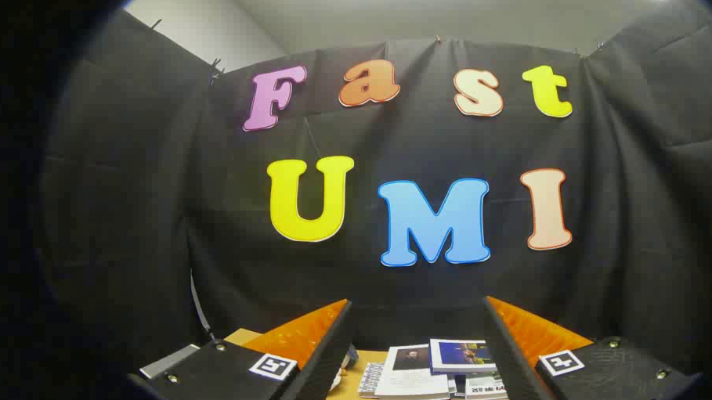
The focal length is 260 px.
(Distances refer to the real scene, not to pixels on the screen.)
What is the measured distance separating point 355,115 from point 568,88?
865 millimetres

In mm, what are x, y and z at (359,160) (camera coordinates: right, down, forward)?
(7, -153, 859)

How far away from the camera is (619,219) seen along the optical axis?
538 mm

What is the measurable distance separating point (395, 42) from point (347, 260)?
101.4 cm

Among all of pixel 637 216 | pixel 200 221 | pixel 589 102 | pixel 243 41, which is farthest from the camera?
pixel 243 41

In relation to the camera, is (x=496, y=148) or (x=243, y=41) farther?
(x=243, y=41)

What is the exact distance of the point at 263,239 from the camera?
3.061 ft

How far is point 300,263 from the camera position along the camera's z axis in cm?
87.8

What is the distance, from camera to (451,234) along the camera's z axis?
743 millimetres

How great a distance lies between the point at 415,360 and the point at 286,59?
1.446m

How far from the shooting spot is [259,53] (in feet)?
7.784

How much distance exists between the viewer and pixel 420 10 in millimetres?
1789

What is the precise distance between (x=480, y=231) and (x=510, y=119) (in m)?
0.463

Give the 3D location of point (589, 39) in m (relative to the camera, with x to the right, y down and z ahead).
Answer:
(2.159, -1.953, 1.222)

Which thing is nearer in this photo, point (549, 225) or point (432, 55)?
point (549, 225)

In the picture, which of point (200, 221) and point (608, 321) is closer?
point (608, 321)

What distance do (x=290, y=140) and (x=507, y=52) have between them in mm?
978

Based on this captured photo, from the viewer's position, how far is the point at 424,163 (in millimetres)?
794

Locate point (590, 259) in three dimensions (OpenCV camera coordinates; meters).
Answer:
(0.781, 0.243, 0.580)

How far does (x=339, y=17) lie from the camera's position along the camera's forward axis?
6.966ft

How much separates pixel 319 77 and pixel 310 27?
223.6cm

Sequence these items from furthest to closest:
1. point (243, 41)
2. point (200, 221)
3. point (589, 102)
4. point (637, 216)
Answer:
point (243, 41), point (200, 221), point (589, 102), point (637, 216)

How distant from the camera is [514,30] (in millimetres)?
1587
